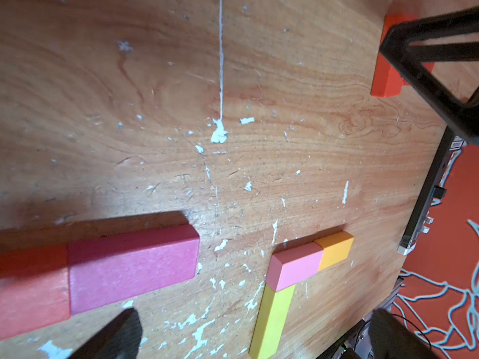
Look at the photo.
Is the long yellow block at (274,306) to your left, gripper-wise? no
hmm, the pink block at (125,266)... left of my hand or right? left
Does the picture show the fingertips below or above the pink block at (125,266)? below
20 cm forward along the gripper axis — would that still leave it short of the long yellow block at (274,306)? no
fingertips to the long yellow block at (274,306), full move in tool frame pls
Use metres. right: 0.019, down: 0.104, forward: 0.086
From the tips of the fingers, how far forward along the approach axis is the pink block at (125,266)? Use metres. 0.022
